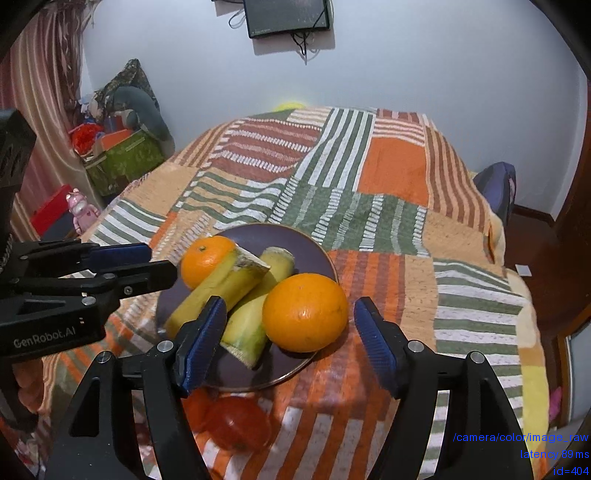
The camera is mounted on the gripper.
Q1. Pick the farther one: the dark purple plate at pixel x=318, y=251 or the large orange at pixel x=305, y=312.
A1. The dark purple plate

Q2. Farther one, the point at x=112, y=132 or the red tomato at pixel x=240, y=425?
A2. The point at x=112, y=132

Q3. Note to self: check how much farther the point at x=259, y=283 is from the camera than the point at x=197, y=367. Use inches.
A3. 5.0 inches

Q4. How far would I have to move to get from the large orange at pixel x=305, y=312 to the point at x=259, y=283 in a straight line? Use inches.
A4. 2.4 inches

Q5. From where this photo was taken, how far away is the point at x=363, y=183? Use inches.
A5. 13.0 inches

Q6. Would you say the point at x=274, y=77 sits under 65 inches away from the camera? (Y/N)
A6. Y

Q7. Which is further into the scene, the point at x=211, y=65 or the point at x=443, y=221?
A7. The point at x=211, y=65

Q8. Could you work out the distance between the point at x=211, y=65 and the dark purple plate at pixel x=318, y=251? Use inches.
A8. 52.1 inches

